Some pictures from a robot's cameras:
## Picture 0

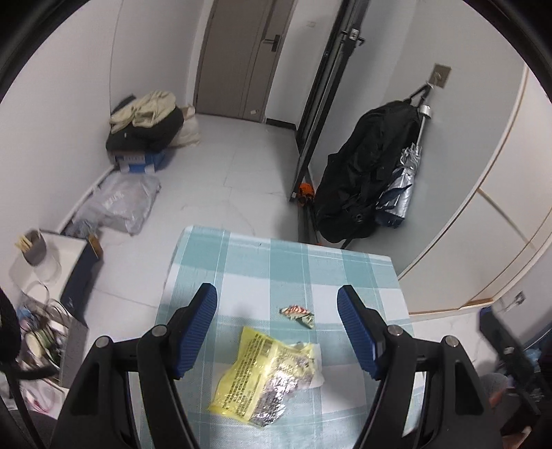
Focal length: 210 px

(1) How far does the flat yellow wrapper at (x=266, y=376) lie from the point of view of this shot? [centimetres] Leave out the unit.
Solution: 20.7
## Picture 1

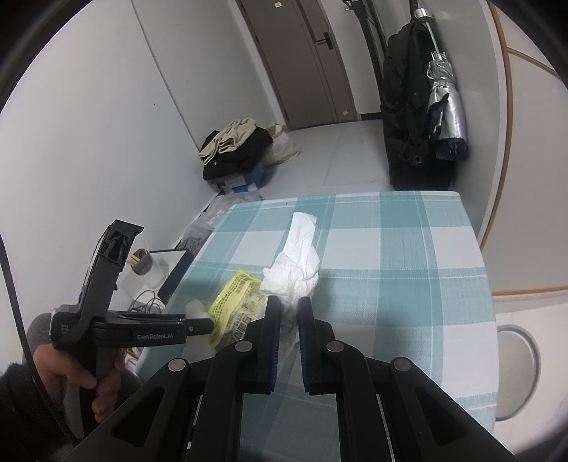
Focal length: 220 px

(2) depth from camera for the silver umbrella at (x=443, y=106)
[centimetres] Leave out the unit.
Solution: 24.6
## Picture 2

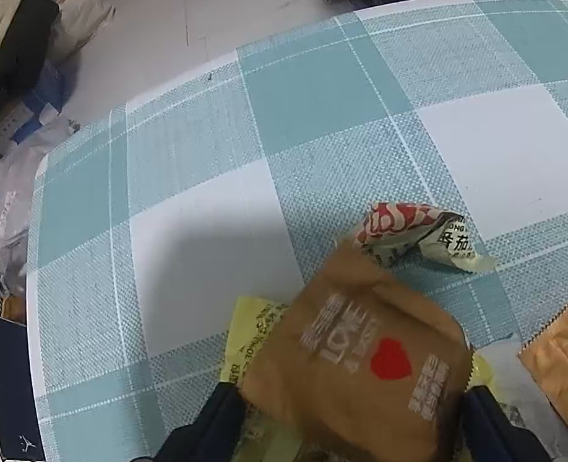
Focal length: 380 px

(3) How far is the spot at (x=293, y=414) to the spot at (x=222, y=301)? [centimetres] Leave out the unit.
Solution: 6.4
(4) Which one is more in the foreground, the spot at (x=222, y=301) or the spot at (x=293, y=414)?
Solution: spot at (x=293, y=414)
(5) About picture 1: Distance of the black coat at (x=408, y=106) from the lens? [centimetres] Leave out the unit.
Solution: 32.0
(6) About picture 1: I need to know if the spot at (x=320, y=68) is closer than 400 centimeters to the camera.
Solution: yep
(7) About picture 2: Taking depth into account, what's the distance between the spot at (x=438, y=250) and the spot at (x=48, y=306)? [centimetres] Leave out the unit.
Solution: 18.4
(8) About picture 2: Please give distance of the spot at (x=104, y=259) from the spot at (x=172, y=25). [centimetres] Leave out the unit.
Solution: 111.2
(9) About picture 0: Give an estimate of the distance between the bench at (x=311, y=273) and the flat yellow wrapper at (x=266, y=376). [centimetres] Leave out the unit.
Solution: 19.1
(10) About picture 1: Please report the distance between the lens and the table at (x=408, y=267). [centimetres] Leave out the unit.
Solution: 21.7
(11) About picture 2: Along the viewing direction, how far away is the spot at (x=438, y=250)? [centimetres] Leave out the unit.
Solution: 12.7
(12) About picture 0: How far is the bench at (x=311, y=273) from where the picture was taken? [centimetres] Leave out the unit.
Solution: 35.3
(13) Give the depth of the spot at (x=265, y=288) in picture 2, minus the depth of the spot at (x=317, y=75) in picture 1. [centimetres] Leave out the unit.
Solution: -162.8
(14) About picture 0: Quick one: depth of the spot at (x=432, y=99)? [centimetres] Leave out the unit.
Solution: 33.9
